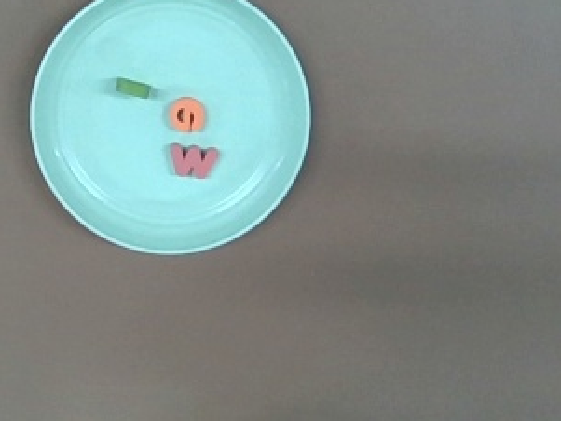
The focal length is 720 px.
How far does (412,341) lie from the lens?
24.70 inches

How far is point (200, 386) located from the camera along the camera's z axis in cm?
61.1

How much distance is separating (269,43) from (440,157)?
166 mm

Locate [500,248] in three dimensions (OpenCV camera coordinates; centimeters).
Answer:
(17.5, 3.0, 61.2)

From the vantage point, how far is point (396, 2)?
20.94 inches

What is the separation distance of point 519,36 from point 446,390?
11.83 inches

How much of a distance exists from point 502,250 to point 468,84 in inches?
5.58

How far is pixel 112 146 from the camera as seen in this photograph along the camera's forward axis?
524 mm

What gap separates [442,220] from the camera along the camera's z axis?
59.5 cm

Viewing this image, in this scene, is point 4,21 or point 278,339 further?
point 278,339

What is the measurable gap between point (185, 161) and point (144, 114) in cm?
4.7

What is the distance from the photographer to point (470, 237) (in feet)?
1.982

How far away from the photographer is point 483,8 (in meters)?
0.544

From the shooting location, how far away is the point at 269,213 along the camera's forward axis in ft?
1.867

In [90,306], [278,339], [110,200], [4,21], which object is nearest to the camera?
[4,21]

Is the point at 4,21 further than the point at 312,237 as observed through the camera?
No

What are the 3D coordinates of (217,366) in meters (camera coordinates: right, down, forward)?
(-0.054, 0.130, 0.606)

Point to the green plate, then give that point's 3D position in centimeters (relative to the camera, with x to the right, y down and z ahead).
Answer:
(170, 118), at (-8.1, -6.8, 52.4)
